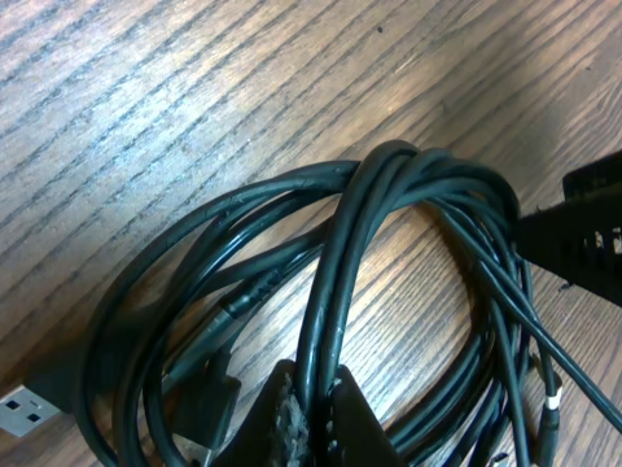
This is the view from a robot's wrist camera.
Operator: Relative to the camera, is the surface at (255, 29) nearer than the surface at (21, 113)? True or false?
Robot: false
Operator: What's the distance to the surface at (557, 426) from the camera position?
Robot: around 17.5 cm
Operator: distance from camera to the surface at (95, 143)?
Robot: around 11.3 cm
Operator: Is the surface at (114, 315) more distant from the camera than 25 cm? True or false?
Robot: false
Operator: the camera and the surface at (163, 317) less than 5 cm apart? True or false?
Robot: false
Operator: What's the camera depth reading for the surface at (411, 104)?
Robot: around 15.5 cm
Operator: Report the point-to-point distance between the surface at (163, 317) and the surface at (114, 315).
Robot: around 1.4 cm
